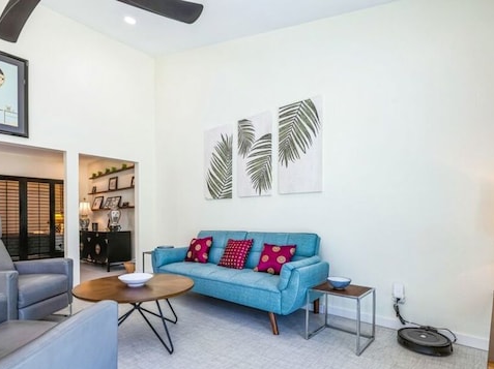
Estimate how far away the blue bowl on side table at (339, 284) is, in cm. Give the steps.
Endpoints: (327, 280), (351, 282)
True span: about 20.1 cm
Apparent span = sqrt((351 - 327)^2 + (282 - 280)^2) = 24 px
Focal length: about 300 px
Distance = focal length * true span / apparent span = 300 * 20.1 / 24 = 251.2 cm
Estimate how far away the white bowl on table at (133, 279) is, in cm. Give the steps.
Endpoints: (117, 278), (153, 276)
True span: about 29.7 cm
Apparent span = sqrt((153 - 117)^2 + (278 - 276)^2) = 36 px
Distance = focal length * true span / apparent span = 300 * 29.7 / 36 = 247.5 cm
